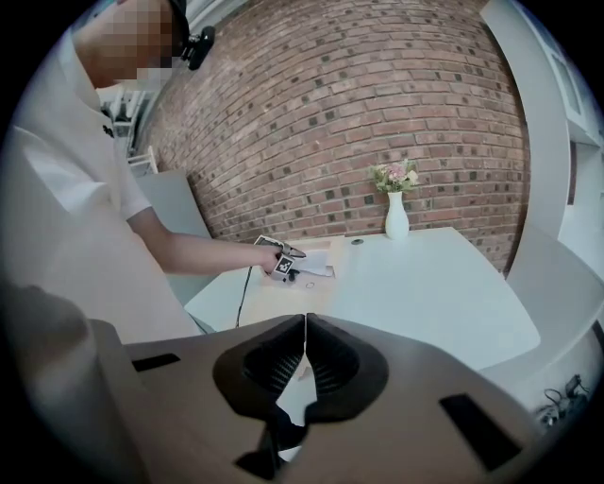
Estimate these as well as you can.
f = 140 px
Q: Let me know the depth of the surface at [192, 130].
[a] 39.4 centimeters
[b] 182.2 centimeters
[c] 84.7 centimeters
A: [c]
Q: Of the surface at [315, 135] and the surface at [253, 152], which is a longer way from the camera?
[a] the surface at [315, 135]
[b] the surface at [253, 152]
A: [b]
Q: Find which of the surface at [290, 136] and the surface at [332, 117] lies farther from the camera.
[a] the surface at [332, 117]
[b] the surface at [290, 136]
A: [b]
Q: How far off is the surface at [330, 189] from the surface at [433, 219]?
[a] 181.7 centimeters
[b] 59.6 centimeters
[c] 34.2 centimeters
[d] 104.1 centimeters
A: [b]
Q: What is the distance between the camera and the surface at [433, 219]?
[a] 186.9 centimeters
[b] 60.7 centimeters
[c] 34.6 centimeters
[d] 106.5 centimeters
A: [b]
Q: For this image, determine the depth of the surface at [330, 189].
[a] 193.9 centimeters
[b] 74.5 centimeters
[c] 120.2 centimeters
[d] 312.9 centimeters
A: [b]
